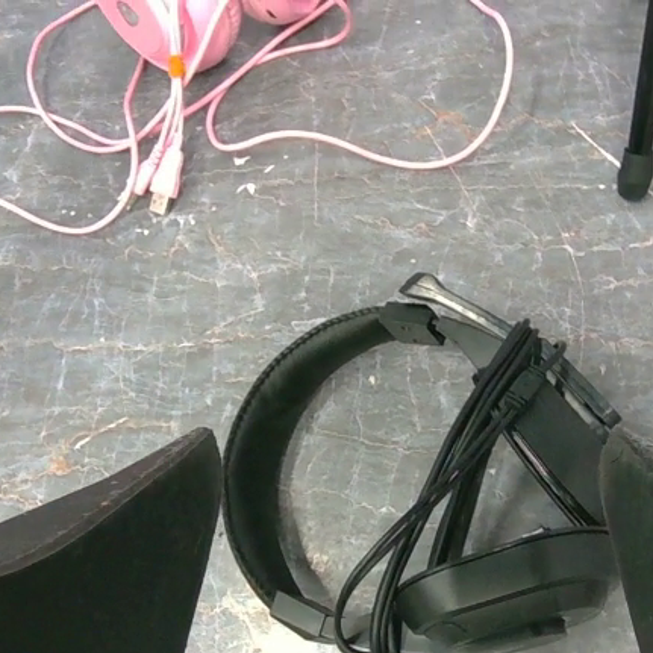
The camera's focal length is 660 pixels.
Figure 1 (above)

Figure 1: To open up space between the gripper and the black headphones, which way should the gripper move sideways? Left.
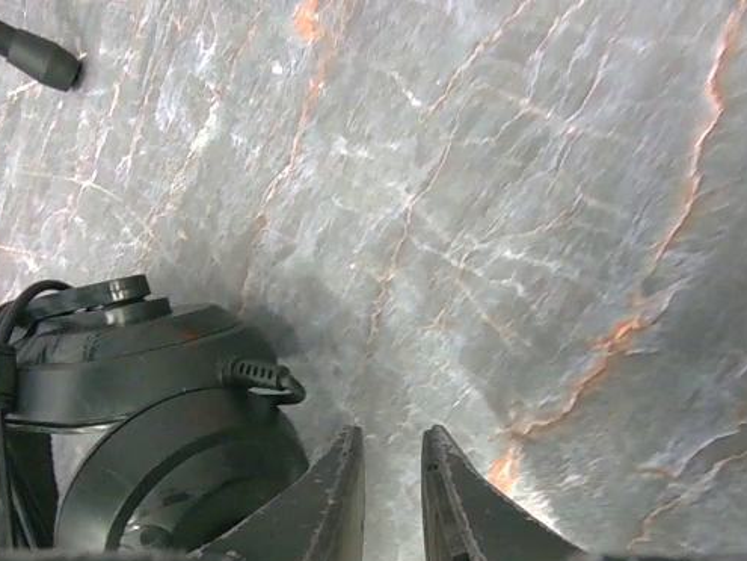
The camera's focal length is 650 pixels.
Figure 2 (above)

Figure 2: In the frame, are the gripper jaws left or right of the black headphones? Right.
